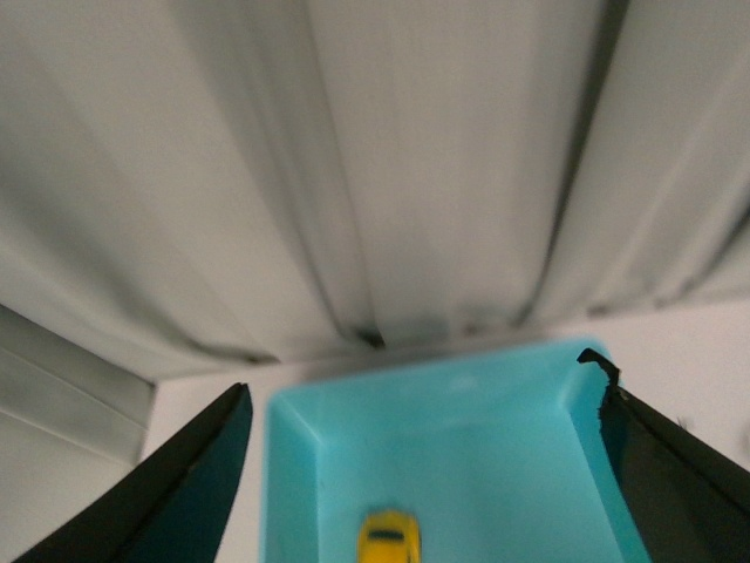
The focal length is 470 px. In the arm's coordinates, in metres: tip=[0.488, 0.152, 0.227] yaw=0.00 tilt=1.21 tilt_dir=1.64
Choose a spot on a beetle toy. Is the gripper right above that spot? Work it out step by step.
Beetle toy: pixel (389, 541)
Where the gripper would land: below the picture
Error right in the picture ≈ -0.041 m
Error up in the picture ≈ 0.020 m
Picture right, in the arm's axes = (cos(yaw), sin(yaw)) = (cos(0.00), sin(0.00)) = (1.000, 0.000)
Picture up, in the arm's axes = (-sin(yaw), cos(yaw)) = (0.000, 1.000)
Move = error right × picture right + error up × picture up = -0.041 × (1.000, 0.000) + 0.020 × (0.000, 1.000) = (-0.041, 0.020) m
New position = tip + move = (0.488, 0.152) + (-0.041, 0.020) = (0.447, 0.172) m
Length of the move = √((-0.041)² + 0.020²) = 0.046 m
Lined up (within 0.02 m)? 0.046 ≥ 0.02, so no
